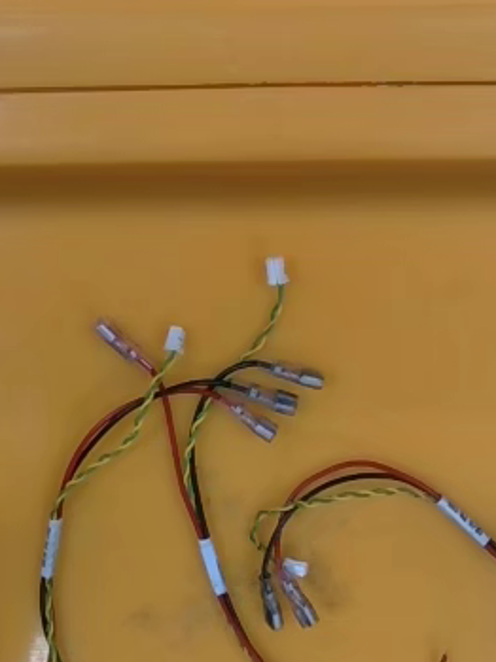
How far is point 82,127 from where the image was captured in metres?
0.168

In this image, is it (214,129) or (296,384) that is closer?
(214,129)

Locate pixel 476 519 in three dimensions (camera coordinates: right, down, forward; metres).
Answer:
(0.079, 0.066, 0.255)

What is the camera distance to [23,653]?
0.897ft

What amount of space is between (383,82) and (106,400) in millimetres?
137

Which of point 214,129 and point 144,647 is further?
point 144,647

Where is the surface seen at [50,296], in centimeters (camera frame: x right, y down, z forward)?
(-6.3, -1.1, 24.2)

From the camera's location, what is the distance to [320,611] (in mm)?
265

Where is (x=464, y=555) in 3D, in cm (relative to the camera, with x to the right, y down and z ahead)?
(7.7, 7.9, 25.8)

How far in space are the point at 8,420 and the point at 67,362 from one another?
3.0 cm

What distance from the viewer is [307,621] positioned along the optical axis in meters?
0.258

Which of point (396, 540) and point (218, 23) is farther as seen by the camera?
point (396, 540)

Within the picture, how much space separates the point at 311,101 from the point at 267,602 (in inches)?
6.93

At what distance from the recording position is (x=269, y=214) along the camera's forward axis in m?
0.234

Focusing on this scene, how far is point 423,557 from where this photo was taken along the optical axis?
0.849ft

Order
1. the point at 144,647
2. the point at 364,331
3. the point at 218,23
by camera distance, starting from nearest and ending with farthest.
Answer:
the point at 218,23
the point at 364,331
the point at 144,647

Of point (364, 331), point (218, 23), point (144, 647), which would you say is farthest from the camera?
point (144, 647)

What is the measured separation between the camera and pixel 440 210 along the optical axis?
0.763ft

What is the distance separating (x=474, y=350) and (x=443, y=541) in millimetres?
70

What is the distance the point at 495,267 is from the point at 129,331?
0.118 metres

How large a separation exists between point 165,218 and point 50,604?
145 millimetres

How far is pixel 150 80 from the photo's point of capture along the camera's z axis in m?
0.166

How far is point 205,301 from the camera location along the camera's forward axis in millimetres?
241
